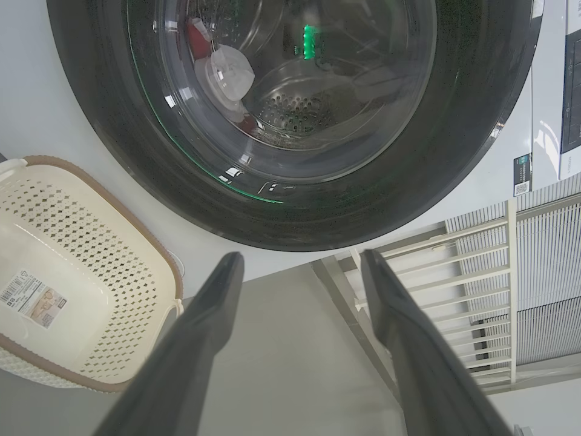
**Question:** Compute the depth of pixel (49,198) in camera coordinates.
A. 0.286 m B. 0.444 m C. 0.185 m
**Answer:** B

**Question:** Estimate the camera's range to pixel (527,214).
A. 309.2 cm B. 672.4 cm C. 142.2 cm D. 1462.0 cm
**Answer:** C

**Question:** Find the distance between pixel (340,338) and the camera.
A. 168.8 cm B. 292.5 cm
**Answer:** A

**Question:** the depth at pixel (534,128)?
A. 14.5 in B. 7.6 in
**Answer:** A

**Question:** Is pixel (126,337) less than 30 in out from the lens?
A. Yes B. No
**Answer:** A

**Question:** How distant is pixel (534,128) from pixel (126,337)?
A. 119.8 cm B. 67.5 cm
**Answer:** B

